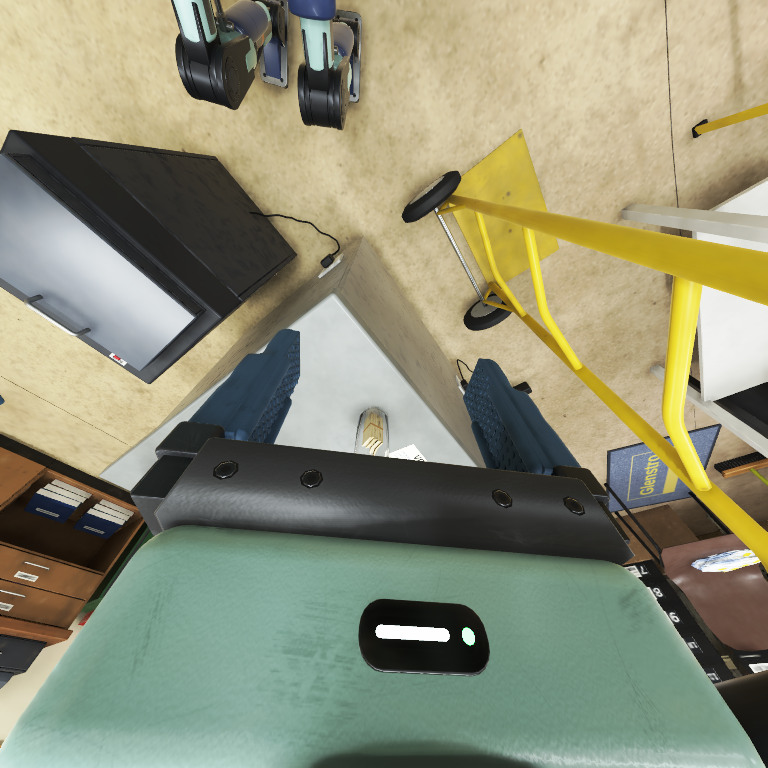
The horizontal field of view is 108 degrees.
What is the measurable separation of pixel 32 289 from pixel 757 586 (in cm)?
314.8

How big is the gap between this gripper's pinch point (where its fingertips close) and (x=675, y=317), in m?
0.248

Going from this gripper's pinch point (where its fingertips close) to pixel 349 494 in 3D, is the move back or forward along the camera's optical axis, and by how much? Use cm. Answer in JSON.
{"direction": "back", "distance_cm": 9.5}

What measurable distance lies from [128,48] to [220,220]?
0.541 m

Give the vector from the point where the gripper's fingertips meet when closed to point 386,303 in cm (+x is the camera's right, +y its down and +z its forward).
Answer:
(0.5, -21.0, 60.0)

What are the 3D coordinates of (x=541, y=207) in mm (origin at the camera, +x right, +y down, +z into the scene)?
(542, -607, 951)

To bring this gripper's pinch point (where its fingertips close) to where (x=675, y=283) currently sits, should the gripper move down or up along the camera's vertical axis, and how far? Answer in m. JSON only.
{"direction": "up", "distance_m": 0.067}

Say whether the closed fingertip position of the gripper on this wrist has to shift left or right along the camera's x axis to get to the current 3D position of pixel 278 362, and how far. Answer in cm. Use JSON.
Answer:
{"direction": "left", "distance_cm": 4.5}

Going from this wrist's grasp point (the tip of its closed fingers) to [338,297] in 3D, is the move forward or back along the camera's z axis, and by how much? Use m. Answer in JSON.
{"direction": "forward", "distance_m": 0.252}

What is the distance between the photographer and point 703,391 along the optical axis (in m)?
1.094

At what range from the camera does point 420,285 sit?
1117 mm

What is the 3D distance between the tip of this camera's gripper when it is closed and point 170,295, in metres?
0.547

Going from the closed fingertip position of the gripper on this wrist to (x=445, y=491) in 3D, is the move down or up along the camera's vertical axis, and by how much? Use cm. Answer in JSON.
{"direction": "down", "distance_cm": 3.4}

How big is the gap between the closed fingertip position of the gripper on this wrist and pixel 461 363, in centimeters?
124.3

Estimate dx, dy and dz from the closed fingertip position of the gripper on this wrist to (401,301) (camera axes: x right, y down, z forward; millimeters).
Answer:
(60, -281, 821)

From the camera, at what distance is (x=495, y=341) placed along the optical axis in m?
1.264

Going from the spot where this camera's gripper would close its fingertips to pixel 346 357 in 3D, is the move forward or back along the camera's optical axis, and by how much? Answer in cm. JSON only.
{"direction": "forward", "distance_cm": 30.7}

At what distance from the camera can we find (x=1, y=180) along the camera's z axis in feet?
1.322

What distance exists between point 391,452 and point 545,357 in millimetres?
1069

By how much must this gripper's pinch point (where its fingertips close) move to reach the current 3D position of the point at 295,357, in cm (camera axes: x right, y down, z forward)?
(-4.7, -0.4, -1.4)
